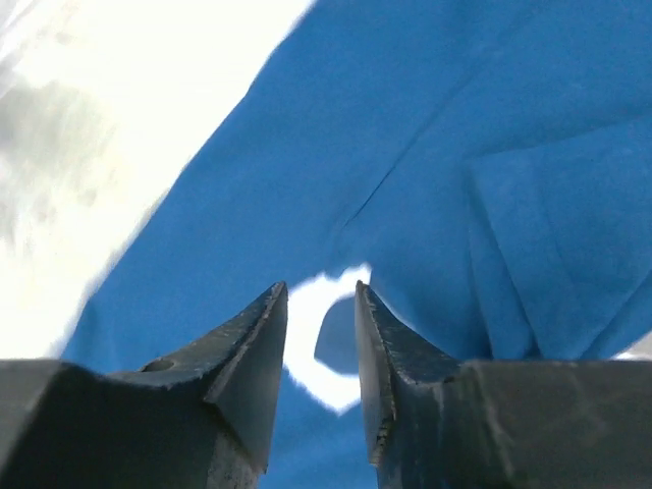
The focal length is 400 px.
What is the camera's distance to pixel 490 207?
0.190m

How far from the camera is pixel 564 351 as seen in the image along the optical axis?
18.7 centimetres

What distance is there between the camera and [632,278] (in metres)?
0.179

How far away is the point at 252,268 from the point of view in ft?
0.799

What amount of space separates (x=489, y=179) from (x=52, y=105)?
28.3cm

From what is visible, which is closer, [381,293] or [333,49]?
[333,49]

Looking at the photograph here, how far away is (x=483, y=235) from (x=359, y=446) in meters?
0.153

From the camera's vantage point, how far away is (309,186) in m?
0.219

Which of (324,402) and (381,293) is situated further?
(324,402)

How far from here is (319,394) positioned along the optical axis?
255 mm

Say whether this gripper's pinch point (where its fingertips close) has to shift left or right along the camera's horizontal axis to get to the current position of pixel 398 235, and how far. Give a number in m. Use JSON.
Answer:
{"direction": "right", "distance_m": 0.038}

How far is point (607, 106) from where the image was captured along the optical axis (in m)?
0.169

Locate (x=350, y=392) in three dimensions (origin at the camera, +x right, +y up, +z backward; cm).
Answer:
(1.0, -9.4, -25.0)

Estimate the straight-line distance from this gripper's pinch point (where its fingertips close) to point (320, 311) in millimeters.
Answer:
94

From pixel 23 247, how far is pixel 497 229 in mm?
341

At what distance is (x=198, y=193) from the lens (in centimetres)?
24.2

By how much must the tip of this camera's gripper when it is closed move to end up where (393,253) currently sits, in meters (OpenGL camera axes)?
(0.036, 0.013, -0.060)

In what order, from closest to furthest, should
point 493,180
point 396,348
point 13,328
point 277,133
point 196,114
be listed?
point 396,348, point 493,180, point 277,133, point 196,114, point 13,328

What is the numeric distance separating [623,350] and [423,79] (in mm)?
164

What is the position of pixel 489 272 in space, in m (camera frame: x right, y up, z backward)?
(0.075, -0.014, -0.192)

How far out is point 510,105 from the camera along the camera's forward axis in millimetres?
180

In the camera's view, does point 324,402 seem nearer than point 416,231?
No

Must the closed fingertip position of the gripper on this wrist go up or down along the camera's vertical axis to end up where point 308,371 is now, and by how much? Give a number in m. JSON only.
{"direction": "down", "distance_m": 0.063}

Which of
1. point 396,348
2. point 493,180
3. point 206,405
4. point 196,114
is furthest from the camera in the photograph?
point 196,114

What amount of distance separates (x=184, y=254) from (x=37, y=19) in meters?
0.179

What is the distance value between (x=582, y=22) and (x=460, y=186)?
83 millimetres

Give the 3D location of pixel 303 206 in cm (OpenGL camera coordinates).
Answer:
(-1.7, 2.0, -22.3)
